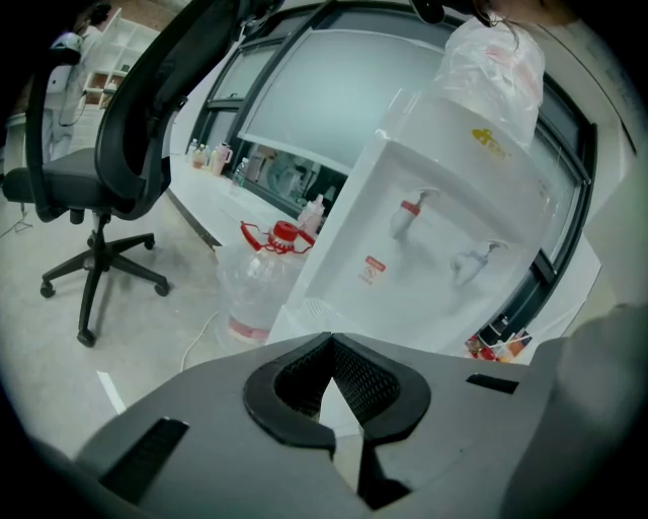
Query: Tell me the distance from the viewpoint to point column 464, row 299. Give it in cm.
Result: approx. 18.6 centimeters
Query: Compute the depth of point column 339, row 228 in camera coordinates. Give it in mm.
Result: approx. 221 millimeters
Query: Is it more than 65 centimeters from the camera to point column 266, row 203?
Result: yes
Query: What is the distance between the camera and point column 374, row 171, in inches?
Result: approx. 7.4 inches
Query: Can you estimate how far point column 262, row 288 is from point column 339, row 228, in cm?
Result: approx. 23.3 centimeters
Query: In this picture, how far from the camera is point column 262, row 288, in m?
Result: approx. 0.335 meters
